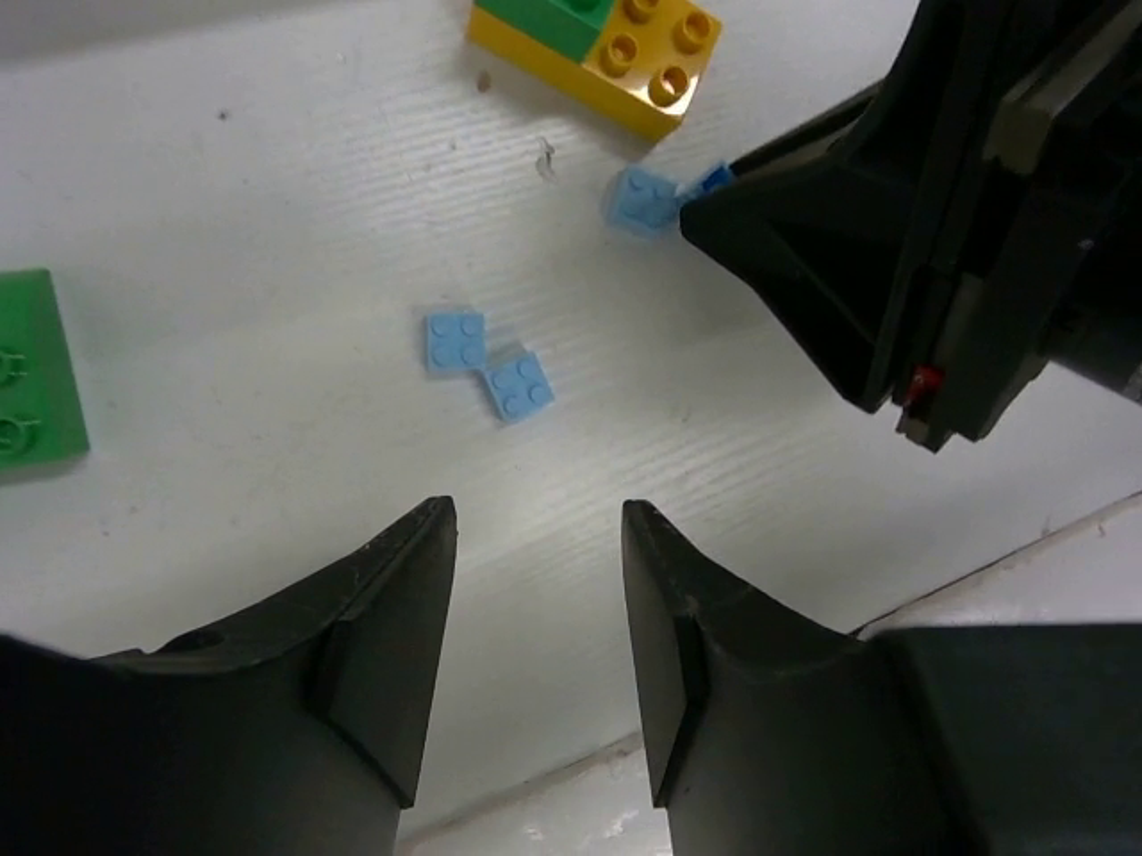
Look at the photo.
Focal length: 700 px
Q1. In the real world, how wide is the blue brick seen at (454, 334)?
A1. About 1.6 cm.

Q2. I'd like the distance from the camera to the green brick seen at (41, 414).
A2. About 16.3 cm.

